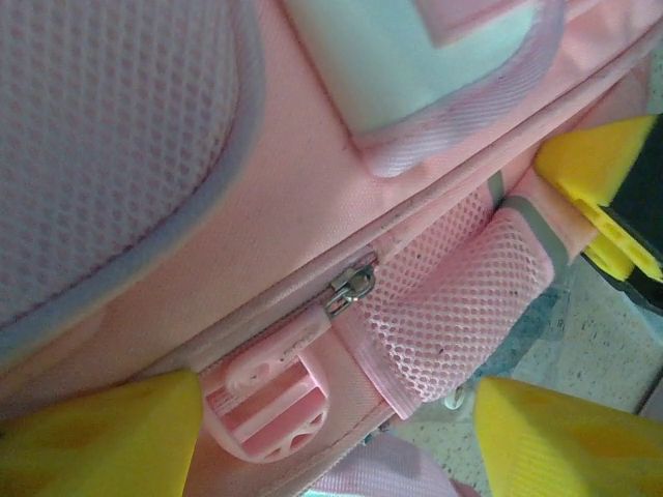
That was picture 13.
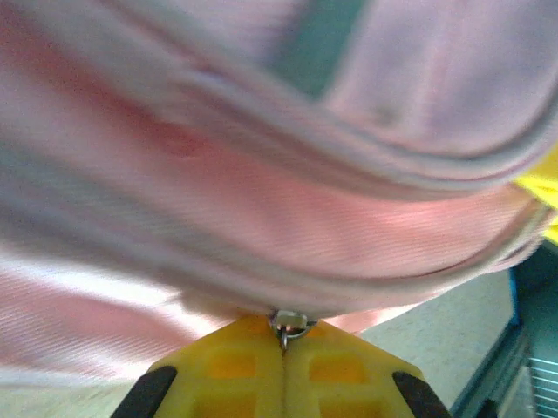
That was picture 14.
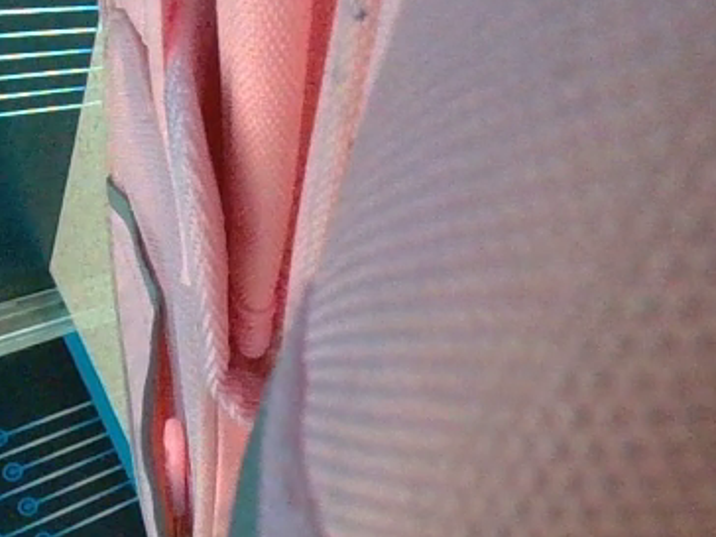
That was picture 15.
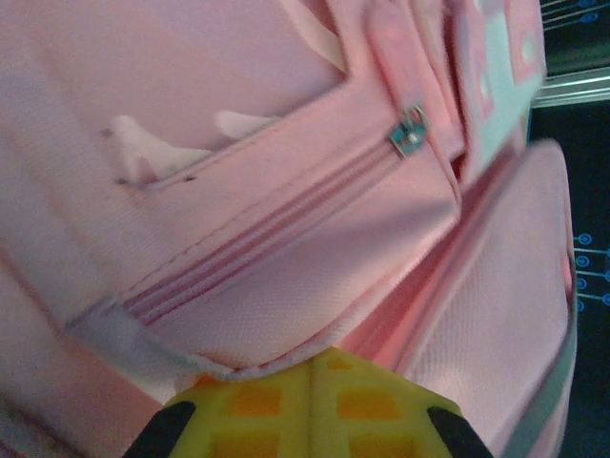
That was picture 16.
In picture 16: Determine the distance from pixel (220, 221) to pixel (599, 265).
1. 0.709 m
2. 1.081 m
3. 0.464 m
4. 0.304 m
1. 0.709 m
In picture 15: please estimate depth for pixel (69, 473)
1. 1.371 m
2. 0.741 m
2. 0.741 m
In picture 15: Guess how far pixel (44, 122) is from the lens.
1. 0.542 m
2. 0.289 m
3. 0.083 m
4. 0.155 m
1. 0.542 m
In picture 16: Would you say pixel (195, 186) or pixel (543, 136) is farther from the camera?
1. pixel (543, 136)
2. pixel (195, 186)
1. pixel (543, 136)
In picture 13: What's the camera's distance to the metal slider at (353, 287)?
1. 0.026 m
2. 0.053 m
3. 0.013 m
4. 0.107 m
4. 0.107 m
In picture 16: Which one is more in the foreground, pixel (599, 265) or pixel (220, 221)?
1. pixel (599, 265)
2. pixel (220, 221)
2. pixel (220, 221)
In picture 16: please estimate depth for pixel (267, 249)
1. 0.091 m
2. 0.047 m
1. 0.091 m
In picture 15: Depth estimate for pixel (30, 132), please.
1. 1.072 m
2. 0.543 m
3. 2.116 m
2. 0.543 m
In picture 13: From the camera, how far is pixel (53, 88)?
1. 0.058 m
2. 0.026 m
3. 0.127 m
1. 0.058 m
